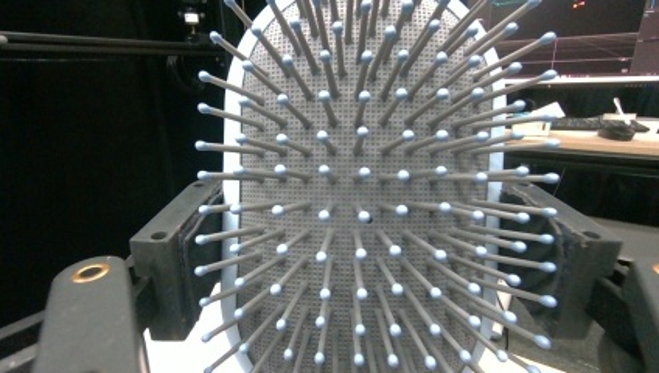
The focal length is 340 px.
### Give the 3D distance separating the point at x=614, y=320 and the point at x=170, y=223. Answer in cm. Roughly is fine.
approx. 10 centimeters

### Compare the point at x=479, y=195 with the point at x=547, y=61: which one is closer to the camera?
the point at x=479, y=195

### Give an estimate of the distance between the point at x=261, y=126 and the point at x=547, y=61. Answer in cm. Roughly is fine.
approx. 143 centimeters

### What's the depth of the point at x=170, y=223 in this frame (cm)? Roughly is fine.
approx. 8 centimeters

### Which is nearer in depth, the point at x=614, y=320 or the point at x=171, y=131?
the point at x=614, y=320

